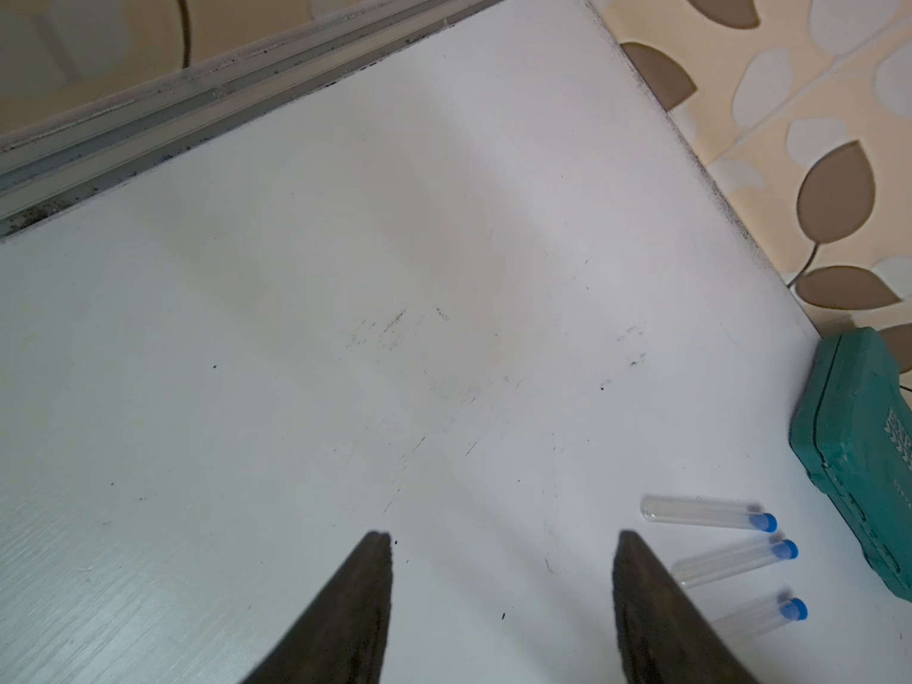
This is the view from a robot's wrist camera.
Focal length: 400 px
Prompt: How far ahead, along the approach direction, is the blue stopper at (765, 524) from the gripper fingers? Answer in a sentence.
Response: In the pointing direction, the distance still to close between the jaws and the blue stopper at (765, 524) is 195 mm.

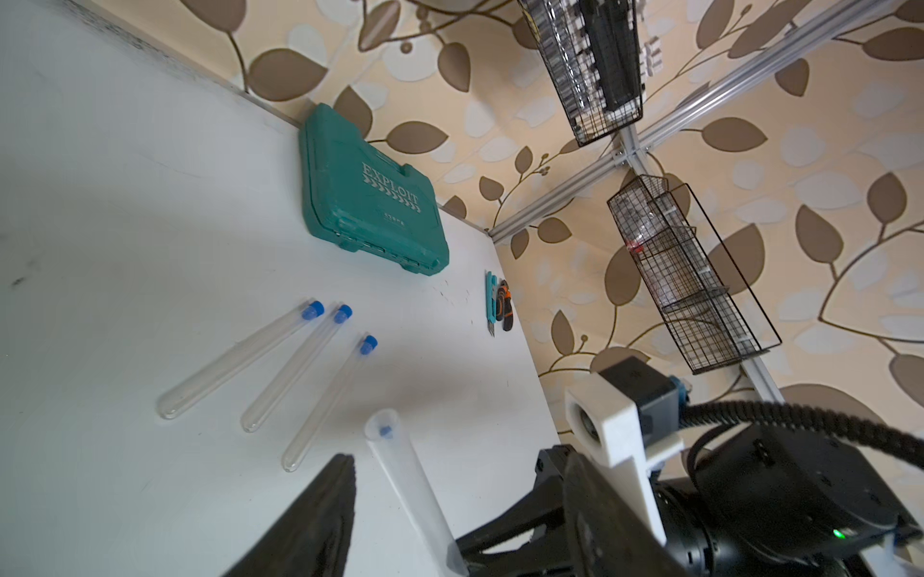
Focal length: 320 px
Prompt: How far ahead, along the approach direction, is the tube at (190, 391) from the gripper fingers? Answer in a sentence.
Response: In the pointing direction, the distance still to close between the jaws and the tube at (190, 391) is 127 mm.

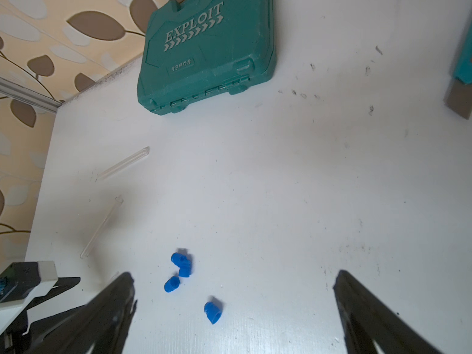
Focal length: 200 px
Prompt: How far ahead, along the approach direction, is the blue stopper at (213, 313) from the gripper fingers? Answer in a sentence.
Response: In the pointing direction, the distance still to close between the jaws and the blue stopper at (213, 313) is 93 mm.

